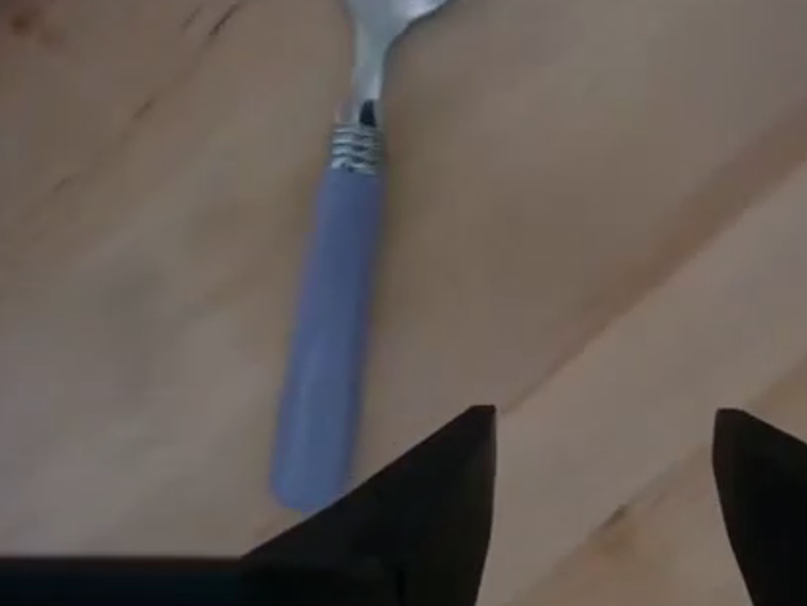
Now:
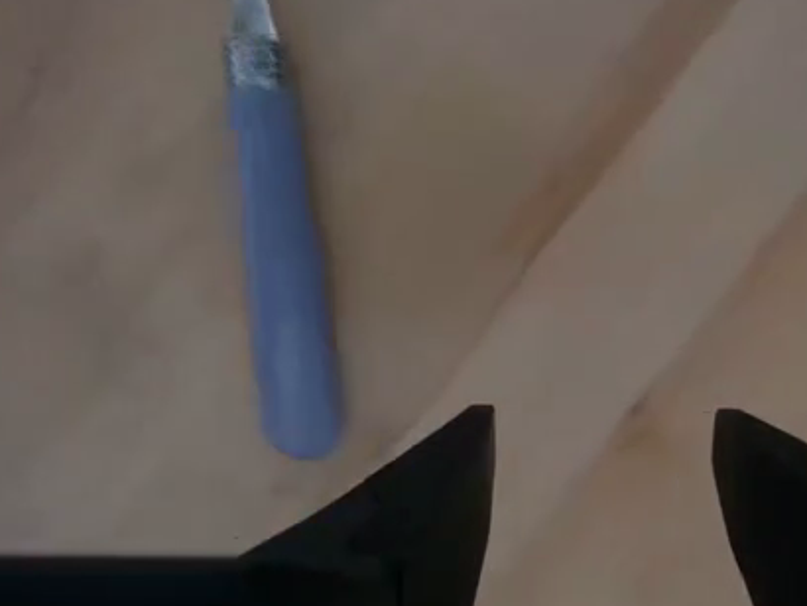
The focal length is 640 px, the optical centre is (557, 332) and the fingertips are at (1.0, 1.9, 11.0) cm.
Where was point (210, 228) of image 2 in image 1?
[269, 281]
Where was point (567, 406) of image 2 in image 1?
[560, 501]
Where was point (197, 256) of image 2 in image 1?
[249, 304]
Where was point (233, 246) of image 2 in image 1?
[286, 301]
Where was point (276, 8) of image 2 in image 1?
[386, 105]
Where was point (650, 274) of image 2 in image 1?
[662, 395]
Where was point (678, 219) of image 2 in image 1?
[697, 352]
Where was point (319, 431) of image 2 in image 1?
[320, 485]
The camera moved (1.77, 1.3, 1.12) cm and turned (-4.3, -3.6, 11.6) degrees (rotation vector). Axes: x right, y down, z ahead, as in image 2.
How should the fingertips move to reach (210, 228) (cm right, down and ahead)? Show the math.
Match in image 1: (269, 281)
Lens distortion: small
Without the rotation = (269, 281) rotated by (4.3, 3.6, -11.6) degrees = (305, 289)
Shift in x = 305 - 210 = 95 px
Pixels from centre = 305 - 557 = -252 px
Depth = (focal length · move right - pixels from centre · move ahead) / shift = (640 · 1.77 - (-252) · 1.12) / 95 = (1132.8 - (-282.24)) / 95 = 1415.04 / 95 = 14.9 cm
Right of the camera = (x - centre x) · depth / focal length = (210 - 557) · 14.9 / 640 = -8.1 cm
Down from the camera = (y - centre y) · depth / focal length = (228 - 332) · 14.9 / 640 = -2.4 cm
From the fingertips = (right, down, depth) - fingertips = (-8.1, -2.4, 14.9) - (1.0, 1.9, 11.0) = (-9.1, -4.3, 3.9) cm
Is that point where the fingertips would close? no
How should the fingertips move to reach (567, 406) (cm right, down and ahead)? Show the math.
Match in image 1: (560, 501)
Lens distortion: small
Without the rotation = (560, 501) rotated by (4.3, 3.6, -11.6) degrees = (628, 443)
Shift in x = 628 - 567 = 61 px
Pixels from centre = 628 - 557 = 71 px
Depth = (focal length · move right - pixels from centre · move ahead) / shift = (640 · 1.77 - 71 · 1.12) / 61 = (1132.8 - 79.52) / 61 = 1053.28 / 61 = 17.3 cm
Right of the camera = (x - centre x) · depth / focal length = (567 - 557) · 17.3 / 640 = 0.3 cm
Down from the camera = (y - centre y) · depth / focal length = (406 - 332) · 17.3 / 640 = 2.0 cm
From the fingertips = (right, down, depth) - fingertips = (0.3, 2.0, 17.3) - (1.0, 1.9, 11.0) = (-0.7, 0.1, 6.3) cm
Is that point where the fingertips would close? no
